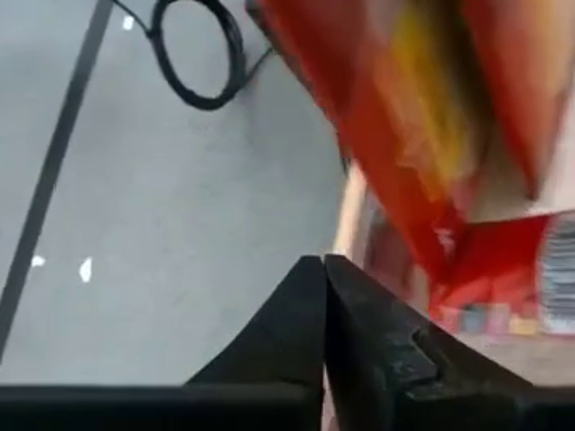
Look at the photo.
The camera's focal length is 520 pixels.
Prompt: pixel x=430, y=352 or pixel x=41, y=12 nearer to camera
Response: Pixel x=430, y=352

Prompt: How far does pixel x=47, y=291 lie from the point of view of this shot?
Response: About 1353 millimetres

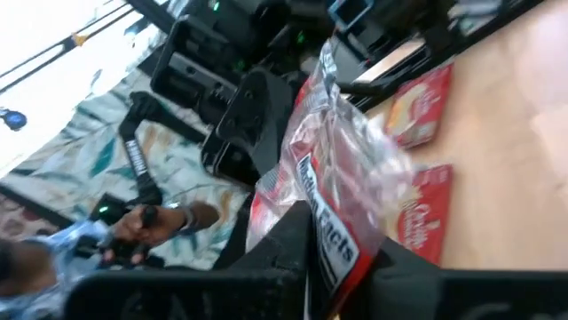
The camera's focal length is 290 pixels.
Prompt: pixel x=165, y=298 or pixel x=1, y=43 nearer to camera
Response: Pixel x=165, y=298

Prompt: How far does pixel x=528, y=118 lie from the point of view of this shot?
Response: About 314 millimetres

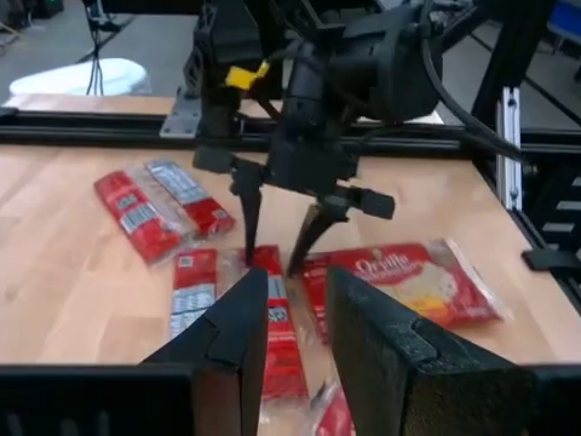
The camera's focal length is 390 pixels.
Prompt: pixel x=219, y=407 or pixel x=228, y=298 nearer to camera
Response: Pixel x=219, y=407

Prompt: How far does pixel x=120, y=112 lie from the point of view of this shot?
Response: About 604 millimetres

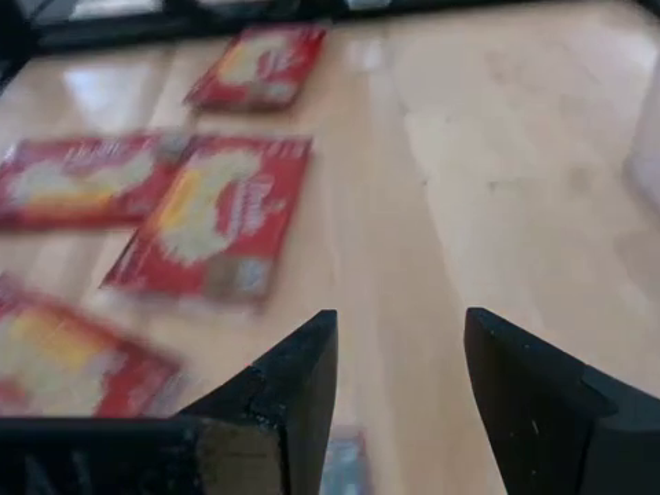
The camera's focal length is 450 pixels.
Prompt: pixel x=477, y=341 or pixel x=132, y=321 nearer to camera
Response: Pixel x=477, y=341

Prompt: How far does pixel x=444, y=268 lie from the point of view of this shot?
Response: About 276 millimetres

